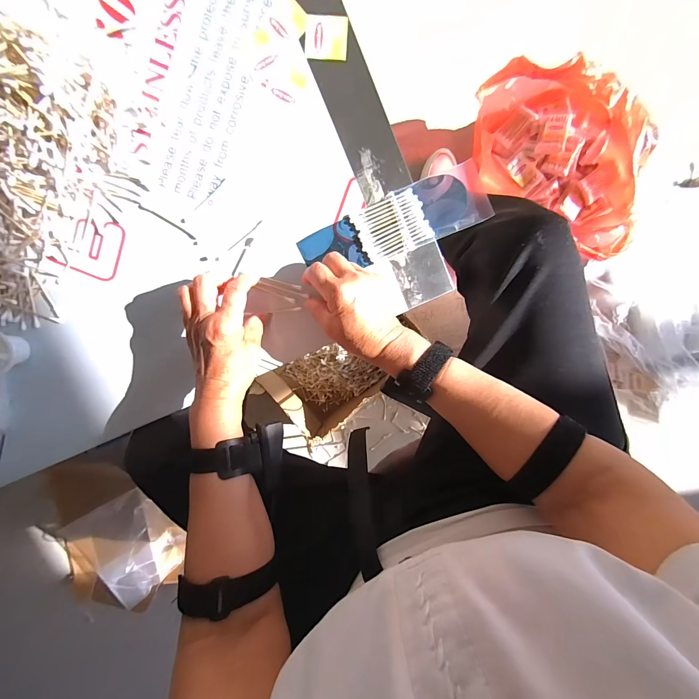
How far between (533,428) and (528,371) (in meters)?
0.106

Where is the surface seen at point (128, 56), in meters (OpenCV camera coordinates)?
(-0.234, -0.310, 0.330)

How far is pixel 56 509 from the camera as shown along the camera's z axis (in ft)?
3.228

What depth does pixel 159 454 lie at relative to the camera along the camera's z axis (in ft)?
1.288

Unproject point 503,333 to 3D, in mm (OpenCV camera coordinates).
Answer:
(169, -17, 343)

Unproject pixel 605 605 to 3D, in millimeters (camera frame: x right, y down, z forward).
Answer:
(116, 115, 141)

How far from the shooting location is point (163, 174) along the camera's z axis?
1.161 feet

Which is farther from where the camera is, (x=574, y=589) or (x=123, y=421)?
(x=123, y=421)

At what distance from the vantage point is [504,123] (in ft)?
2.241

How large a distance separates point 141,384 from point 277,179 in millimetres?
305

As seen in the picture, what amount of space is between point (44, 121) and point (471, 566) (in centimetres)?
53.1

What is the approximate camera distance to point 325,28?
326mm

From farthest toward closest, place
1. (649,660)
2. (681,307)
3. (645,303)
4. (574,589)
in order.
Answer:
(645,303), (681,307), (574,589), (649,660)

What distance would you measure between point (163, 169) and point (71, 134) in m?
0.082

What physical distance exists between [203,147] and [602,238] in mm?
677

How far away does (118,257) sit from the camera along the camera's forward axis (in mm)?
372

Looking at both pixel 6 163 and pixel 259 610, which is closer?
pixel 259 610

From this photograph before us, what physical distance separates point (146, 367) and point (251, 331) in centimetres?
16.7

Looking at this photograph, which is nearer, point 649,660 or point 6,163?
point 649,660

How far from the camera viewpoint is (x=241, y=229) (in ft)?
1.180

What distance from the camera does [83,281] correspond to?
371mm

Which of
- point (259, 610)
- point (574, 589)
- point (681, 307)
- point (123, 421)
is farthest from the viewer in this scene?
point (681, 307)

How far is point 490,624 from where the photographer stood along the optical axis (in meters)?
0.152
